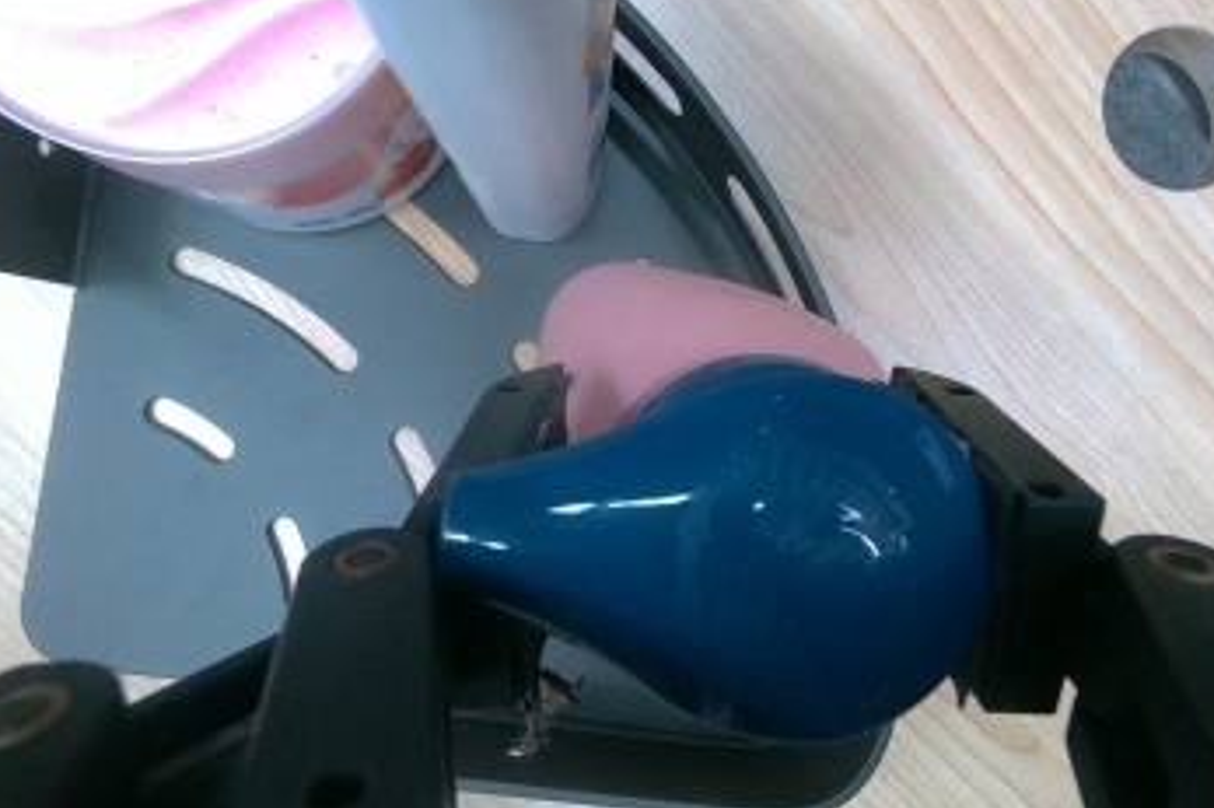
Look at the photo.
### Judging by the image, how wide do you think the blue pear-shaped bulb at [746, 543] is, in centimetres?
4.4cm

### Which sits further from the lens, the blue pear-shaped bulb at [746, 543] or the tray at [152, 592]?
The tray

